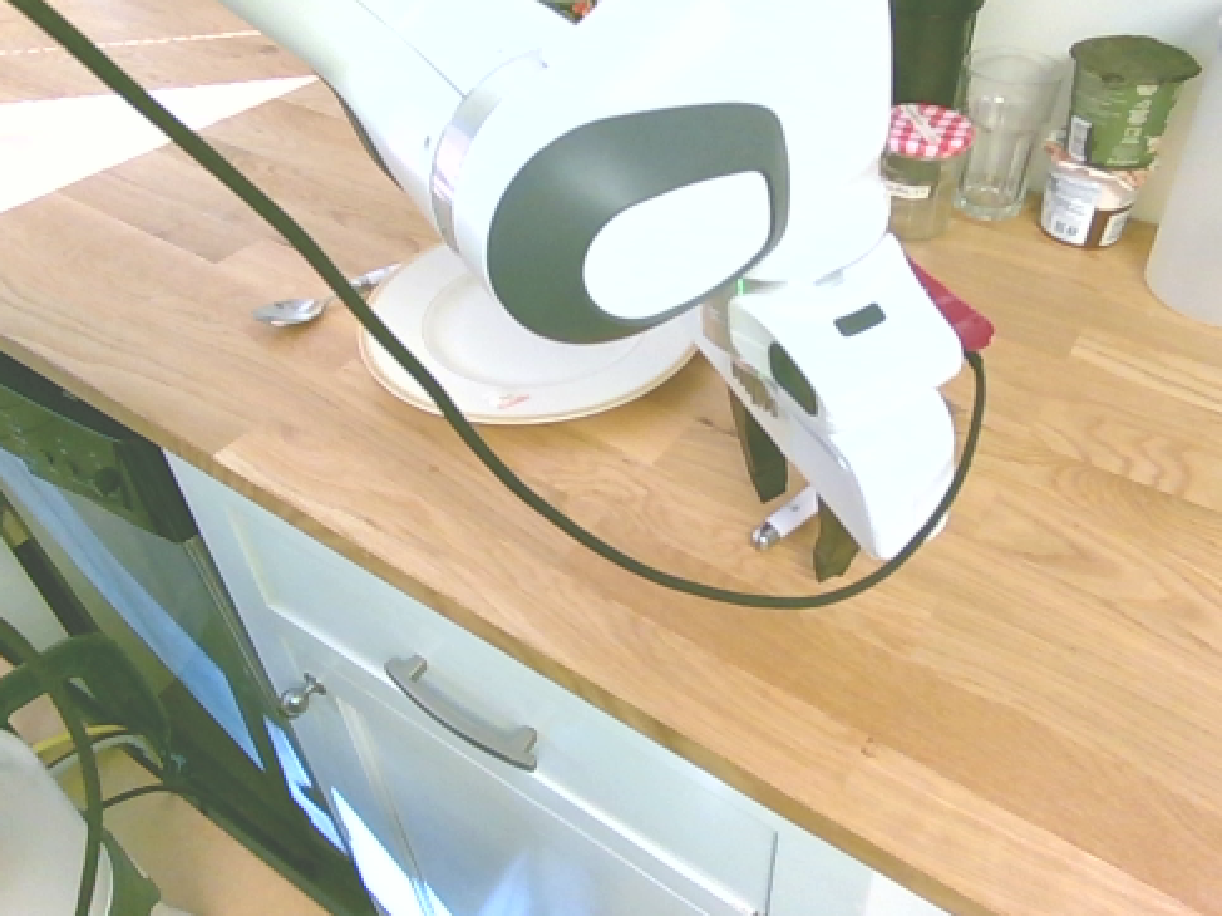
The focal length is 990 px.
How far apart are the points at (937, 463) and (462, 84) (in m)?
0.23
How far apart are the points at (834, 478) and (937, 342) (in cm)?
8.0
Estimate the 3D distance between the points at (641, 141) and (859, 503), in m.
0.18
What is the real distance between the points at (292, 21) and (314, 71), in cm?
2.6
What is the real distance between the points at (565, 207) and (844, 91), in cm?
11.1
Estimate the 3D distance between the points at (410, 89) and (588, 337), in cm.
11.5
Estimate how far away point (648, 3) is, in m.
0.32
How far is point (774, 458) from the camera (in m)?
0.56
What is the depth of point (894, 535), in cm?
41.1
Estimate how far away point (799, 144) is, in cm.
34.6
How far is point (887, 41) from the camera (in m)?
0.35
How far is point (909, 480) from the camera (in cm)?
39.8
